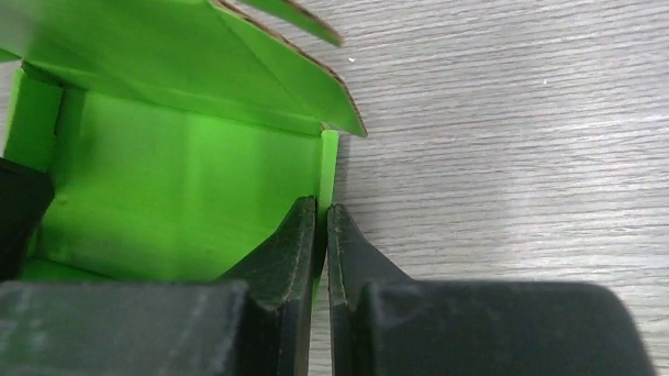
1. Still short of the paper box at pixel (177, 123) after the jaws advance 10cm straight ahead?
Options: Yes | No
No
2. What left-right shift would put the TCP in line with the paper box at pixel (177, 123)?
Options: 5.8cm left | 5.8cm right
5.8cm left
